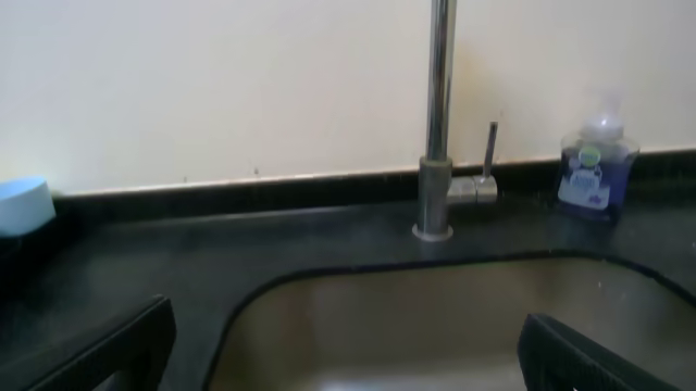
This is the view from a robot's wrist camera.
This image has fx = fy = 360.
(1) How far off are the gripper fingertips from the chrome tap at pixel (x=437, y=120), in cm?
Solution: 31.6 cm.
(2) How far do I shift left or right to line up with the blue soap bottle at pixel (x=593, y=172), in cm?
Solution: My estimate is 28.8 cm to the right.
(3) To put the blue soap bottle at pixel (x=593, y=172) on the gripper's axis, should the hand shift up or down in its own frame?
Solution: Move down.
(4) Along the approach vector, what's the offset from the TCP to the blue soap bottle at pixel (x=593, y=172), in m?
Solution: 0.322 m in the pointing direction.
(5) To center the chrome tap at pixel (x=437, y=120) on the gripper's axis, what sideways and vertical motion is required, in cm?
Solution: The gripper should go 9.0 cm to the right and 2.8 cm down.
